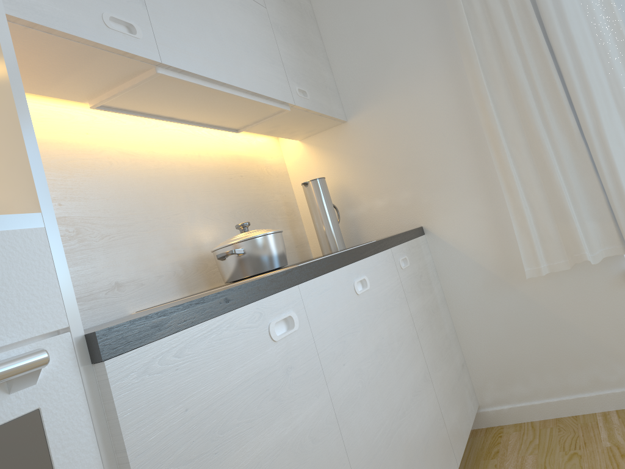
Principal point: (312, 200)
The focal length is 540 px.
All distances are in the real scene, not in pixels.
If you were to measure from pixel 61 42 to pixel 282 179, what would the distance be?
5.39 ft

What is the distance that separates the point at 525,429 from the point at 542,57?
1573 millimetres

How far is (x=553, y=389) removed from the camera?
2334 millimetres

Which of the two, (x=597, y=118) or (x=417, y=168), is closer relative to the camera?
(x=597, y=118)

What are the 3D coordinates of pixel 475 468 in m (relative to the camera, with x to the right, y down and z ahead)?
(0.63, 1.04, 2.10)

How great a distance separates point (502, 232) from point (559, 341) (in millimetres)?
516

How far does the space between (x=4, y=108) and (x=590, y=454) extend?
6.99 ft

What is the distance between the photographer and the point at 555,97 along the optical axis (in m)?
2.23

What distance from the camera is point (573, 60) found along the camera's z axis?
2.19m

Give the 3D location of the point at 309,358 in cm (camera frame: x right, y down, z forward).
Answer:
(-1, 35, 120)

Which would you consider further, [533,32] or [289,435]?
[533,32]

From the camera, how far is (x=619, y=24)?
2.11m

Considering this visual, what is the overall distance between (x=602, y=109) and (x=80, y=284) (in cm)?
198

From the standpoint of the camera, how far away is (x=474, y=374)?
2.46 m

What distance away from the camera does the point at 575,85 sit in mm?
2168

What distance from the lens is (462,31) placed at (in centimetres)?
238

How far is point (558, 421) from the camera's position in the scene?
2.28 metres

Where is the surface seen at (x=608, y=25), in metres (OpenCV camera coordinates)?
(1.17, -0.69, 2.14)

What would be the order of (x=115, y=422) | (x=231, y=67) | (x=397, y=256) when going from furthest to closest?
1. (x=397, y=256)
2. (x=231, y=67)
3. (x=115, y=422)

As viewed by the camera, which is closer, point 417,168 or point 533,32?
point 533,32

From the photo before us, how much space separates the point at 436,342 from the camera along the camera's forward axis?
216 cm

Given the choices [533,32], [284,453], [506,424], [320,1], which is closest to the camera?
[284,453]

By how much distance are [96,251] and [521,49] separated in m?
1.85
